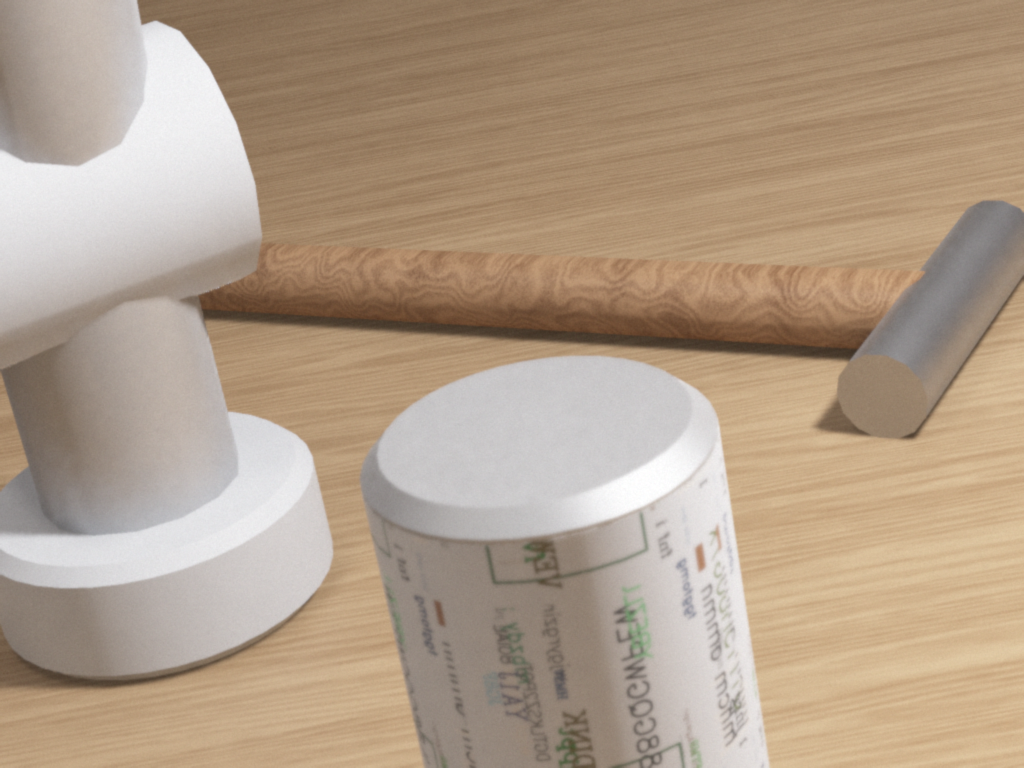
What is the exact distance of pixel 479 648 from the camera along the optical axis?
0.40 meters

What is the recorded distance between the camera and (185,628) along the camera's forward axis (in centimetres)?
58.4

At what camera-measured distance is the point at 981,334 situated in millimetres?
671

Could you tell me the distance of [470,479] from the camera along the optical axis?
1.300ft

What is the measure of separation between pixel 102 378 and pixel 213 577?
58mm

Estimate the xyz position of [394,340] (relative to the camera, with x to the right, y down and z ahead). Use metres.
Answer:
(-0.040, -0.015, 0.762)

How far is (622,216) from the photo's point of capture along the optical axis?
82.7cm

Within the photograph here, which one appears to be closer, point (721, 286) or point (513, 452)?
point (513, 452)

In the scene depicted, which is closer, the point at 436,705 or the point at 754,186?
the point at 436,705

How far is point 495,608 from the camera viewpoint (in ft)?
1.28

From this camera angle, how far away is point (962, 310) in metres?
0.66

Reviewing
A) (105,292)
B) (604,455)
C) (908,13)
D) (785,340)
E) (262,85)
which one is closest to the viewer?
(604,455)

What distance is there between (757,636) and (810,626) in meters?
0.01

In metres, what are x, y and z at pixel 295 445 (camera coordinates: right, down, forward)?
(-0.060, 0.017, 0.622)

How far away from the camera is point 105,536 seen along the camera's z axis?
0.59m

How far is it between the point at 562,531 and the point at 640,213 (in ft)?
1.49

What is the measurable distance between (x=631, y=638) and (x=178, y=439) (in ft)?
0.73

